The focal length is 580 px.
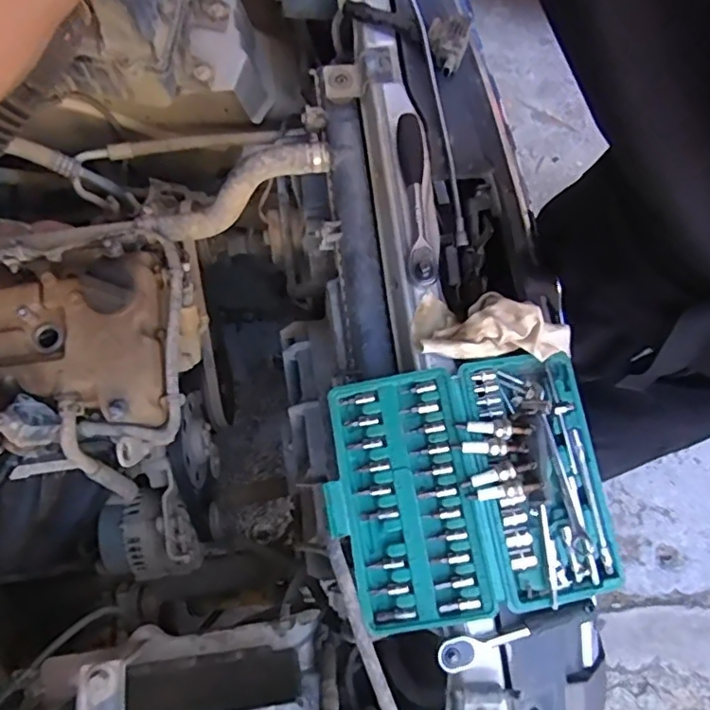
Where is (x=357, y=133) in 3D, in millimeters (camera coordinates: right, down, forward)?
(3, -269, 698)

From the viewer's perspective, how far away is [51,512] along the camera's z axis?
734 mm

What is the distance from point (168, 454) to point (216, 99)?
57.3 centimetres

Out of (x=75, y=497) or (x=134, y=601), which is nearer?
(x=75, y=497)

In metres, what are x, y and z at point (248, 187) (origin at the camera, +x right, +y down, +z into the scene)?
(-0.128, -0.201, 0.690)

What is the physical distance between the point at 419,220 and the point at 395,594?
379 millimetres

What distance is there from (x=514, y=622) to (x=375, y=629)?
0.13m

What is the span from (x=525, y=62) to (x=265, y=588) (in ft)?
6.57

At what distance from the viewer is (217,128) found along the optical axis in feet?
3.14

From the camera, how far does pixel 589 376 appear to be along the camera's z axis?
745mm

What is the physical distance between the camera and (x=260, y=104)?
0.95 m

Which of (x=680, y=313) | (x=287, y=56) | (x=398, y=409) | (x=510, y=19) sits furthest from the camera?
(x=510, y=19)

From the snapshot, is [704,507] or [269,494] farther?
[704,507]

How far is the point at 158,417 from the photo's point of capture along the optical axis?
2.253 feet

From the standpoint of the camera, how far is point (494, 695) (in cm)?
51.3

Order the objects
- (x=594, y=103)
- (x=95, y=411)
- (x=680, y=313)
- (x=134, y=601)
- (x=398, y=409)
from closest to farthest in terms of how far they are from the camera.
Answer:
(x=594, y=103) → (x=680, y=313) → (x=398, y=409) → (x=95, y=411) → (x=134, y=601)

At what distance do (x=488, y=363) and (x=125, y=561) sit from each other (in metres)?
0.64

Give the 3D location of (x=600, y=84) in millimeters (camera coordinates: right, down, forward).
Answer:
(153, -169, 359)

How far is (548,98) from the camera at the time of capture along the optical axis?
2.03 meters

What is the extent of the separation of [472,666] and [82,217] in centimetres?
101.4

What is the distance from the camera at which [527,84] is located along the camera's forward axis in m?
2.08

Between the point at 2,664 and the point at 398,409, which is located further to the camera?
the point at 2,664

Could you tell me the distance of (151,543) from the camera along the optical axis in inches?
33.53
